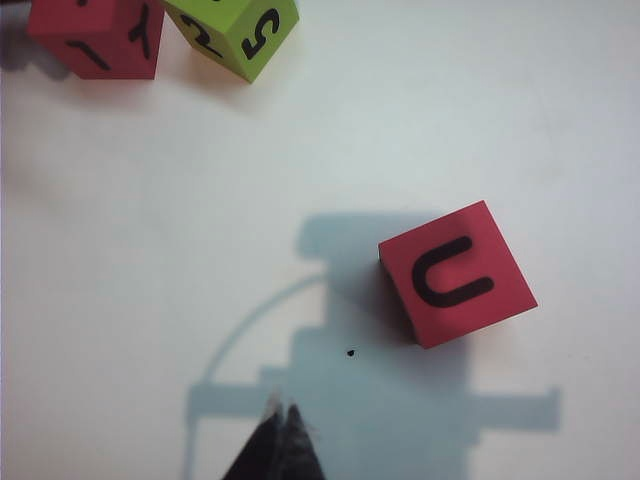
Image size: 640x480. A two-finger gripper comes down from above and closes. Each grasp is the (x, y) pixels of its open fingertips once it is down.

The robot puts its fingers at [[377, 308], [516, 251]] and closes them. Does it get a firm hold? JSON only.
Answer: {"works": true}

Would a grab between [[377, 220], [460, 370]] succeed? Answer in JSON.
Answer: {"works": true}

